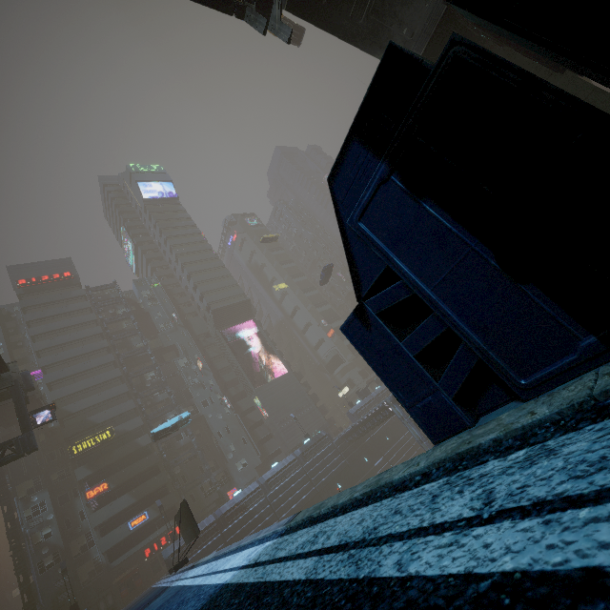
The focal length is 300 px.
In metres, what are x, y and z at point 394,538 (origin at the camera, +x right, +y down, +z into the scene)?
(0.41, 1.07, 1.40)

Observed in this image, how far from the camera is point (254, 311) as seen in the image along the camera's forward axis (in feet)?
241

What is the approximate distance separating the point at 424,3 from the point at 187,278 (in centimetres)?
6270

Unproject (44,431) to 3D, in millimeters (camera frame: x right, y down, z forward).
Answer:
(-36805, 17831, 43062)

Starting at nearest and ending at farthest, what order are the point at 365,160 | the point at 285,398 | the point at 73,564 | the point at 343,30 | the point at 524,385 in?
the point at 524,385
the point at 365,160
the point at 343,30
the point at 73,564
the point at 285,398

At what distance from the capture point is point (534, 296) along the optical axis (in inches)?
62.7

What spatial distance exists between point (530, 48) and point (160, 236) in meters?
79.7

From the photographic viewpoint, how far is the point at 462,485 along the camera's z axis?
4.54 ft

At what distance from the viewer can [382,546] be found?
1.41m

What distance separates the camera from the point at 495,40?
14.1m

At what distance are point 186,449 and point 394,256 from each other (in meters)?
56.5

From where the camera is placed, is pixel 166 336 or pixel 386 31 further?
pixel 166 336

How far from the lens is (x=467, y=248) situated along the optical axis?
1768 mm

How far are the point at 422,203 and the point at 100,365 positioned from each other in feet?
191

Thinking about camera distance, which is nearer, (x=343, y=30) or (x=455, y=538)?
(x=455, y=538)

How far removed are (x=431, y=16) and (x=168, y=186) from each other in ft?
262

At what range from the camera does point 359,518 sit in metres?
2.04

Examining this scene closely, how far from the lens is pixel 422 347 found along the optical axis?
217cm

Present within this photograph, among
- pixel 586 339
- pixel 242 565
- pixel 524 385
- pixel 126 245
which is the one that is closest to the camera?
pixel 586 339

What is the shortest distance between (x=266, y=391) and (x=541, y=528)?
196 ft

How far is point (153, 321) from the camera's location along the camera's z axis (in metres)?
60.6

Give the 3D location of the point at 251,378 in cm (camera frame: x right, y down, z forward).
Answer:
(-1403, 1924, 7944)

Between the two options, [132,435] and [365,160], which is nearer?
[365,160]
